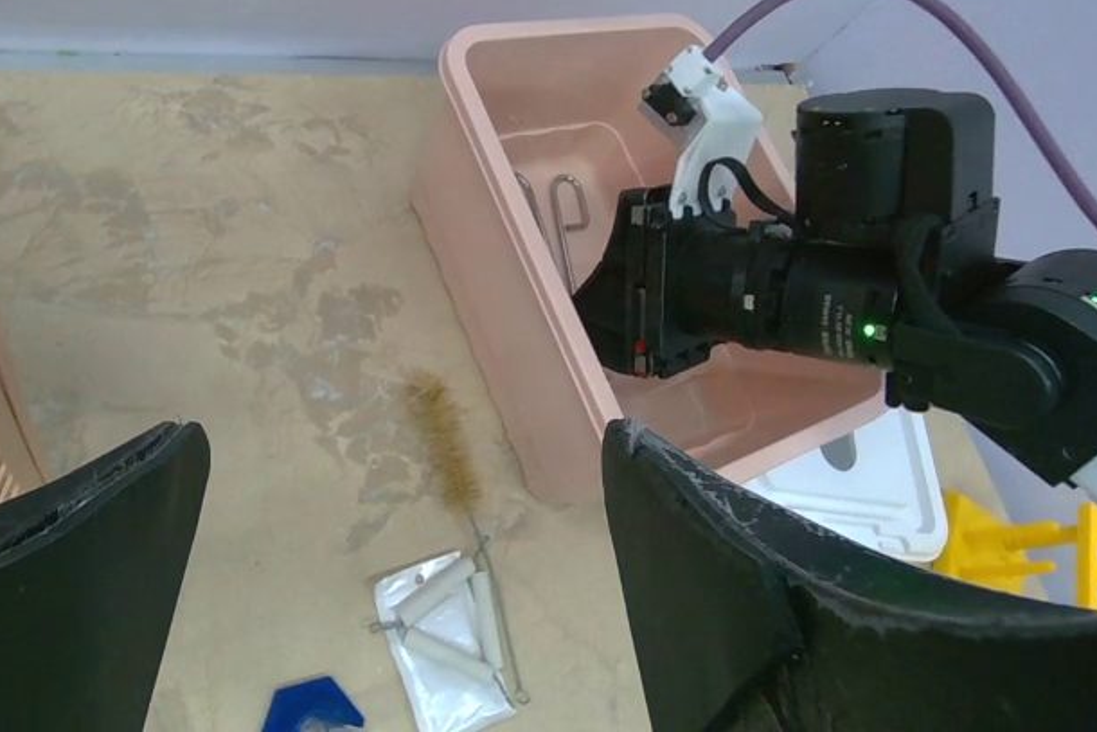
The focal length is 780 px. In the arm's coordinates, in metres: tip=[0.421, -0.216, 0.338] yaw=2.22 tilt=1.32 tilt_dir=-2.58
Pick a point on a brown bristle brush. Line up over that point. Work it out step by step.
Brown bristle brush: pixel (432, 407)
Going straight down, the gripper lands at: (218, 607)
Gap right in the picture ≈ 0.120 m
Gap up in the picture ≈ 0.128 m
Picture right, in the arm's axes = (cos(yaw), sin(yaw)) = (cos(2.22), sin(2.22)) = (-0.605, 0.797)
Picture up, in the arm's axes = (-sin(yaw), cos(yaw)) = (-0.797, -0.605)
Move = gap right · picture right + gap up · picture up = 0.120 · (-0.605, 0.797) + 0.128 · (-0.797, -0.605) = (-0.175, 0.018) m
Target = tip + move = (0.421, -0.216) + (-0.175, 0.018) = (0.246, -0.198) m
Length of the move = √((-0.175)² + 0.018²) = 0.176 m
Lined up before the move (within 0.02 m)? 0.176 ≥ 0.02, so no
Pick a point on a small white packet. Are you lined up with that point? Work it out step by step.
Small white packet: pixel (432, 682)
Going straight down, the gripper lands at: (218, 607)
Gap right in the picture ≈ 0.123 m
Gap up in the picture ≈ -0.035 m
Picture right, in the arm's axes = (cos(yaw), sin(yaw)) = (cos(2.22), sin(2.22)) = (-0.605, 0.797)
Picture up, in the arm's axes = (-sin(yaw), cos(yaw)) = (-0.797, -0.605)
Move = gap right · picture right + gap up · picture up = 0.123 · (-0.605, 0.797) + (-0.035) · (-0.797, -0.605) = (-0.047, 0.119) m
Target = tip + move = (0.421, -0.216) + (-0.047, 0.119) = (0.374, -0.097) m
Length of the move = √((-0.047)² + 0.119²) = 0.128 m
Lined up (within 0.02 m)? 0.128 ≥ 0.02, so no
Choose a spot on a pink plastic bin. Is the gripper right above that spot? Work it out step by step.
Pink plastic bin: pixel (544, 80)
Going straight down, the gripper lands at: (218, 607)
Gap right in the picture ≈ 0.157 m
Gap up in the picture ≈ 0.326 m
Picture right, in the arm's axes = (cos(yaw), sin(yaw)) = (cos(2.22), sin(2.22)) = (-0.605, 0.797)
Picture up, in the arm's axes = (-sin(yaw), cos(yaw)) = (-0.797, -0.605)
Move = gap right · picture right + gap up · picture up = 0.157 · (-0.605, 0.797) + 0.326 · (-0.797, -0.605) = (-0.355, -0.072) m
Target = tip + move = (0.421, -0.216) + (-0.355, -0.072) = (0.066, -0.288) m
Length of the move = √((-0.355)² + (-0.072)²) = 0.362 m
Lined up (within 0.02 m)? 0.362 ≥ 0.02, so no
